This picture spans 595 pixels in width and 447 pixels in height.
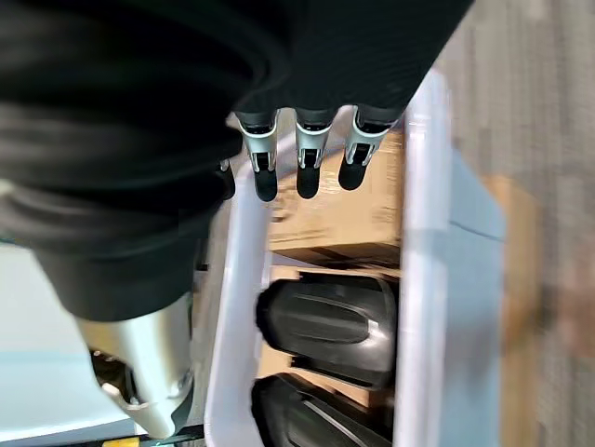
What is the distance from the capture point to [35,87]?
4.1cm

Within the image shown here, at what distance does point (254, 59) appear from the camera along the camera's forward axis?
0.178 ft

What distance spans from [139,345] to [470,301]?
0.349 meters

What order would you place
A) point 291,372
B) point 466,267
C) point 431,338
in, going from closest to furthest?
point 431,338
point 466,267
point 291,372

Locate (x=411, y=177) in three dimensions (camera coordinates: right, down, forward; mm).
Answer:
(102, -48, 235)

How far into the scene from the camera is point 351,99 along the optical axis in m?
0.084

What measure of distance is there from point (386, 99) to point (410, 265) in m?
0.173

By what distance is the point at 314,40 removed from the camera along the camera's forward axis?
0.198 feet

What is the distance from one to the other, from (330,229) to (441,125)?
16.8 centimetres

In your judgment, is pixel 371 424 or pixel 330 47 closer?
pixel 330 47

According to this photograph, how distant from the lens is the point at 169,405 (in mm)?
101

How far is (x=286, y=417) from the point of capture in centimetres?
41.6

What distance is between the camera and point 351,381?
0.344 meters

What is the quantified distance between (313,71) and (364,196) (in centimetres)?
26.6

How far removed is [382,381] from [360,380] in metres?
0.028

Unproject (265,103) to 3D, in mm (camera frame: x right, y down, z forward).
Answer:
(-5, -38, 84)

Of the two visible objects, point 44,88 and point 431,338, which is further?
point 431,338

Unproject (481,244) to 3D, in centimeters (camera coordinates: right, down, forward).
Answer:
(24.1, 0.8, 36.0)

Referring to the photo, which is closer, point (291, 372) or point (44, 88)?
point (44, 88)

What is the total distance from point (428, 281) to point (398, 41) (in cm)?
19.7

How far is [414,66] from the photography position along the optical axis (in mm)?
73

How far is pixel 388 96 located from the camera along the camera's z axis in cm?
8.4

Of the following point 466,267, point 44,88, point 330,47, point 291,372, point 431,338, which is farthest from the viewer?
point 291,372
